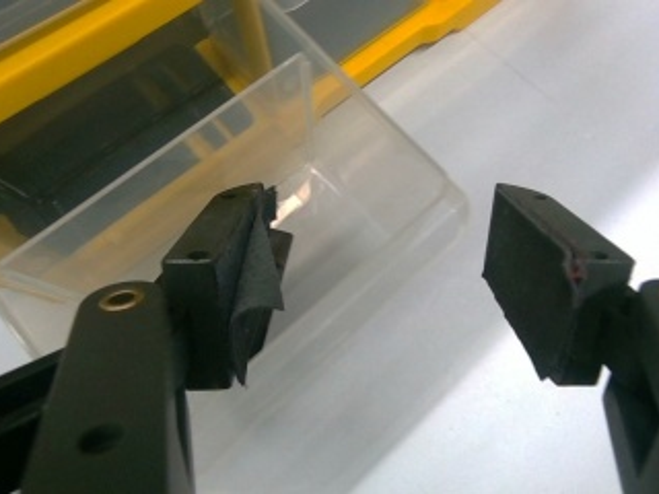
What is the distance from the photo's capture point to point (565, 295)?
80 millimetres

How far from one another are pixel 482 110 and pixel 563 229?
0.637ft

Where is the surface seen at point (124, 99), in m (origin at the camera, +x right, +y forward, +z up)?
(-0.100, 0.226, 0.073)

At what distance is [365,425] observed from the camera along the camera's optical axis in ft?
0.676

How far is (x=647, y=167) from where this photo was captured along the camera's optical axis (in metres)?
0.246

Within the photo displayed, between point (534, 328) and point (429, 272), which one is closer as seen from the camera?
point (534, 328)

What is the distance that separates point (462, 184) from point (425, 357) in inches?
3.81

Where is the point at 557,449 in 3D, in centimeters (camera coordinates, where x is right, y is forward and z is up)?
(10.6, 20.1, -9.5)

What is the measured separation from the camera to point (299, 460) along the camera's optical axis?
202mm

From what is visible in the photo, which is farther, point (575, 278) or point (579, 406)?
point (579, 406)

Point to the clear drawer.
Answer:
(229, 175)

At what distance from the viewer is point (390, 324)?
0.724ft

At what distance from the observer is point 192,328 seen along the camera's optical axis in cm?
8.2

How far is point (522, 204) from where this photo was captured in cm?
9.7

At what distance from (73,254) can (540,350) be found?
0.138 meters

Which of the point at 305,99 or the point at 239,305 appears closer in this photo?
the point at 239,305

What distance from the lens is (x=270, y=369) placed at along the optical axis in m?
0.116

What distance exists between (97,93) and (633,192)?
28.6 centimetres
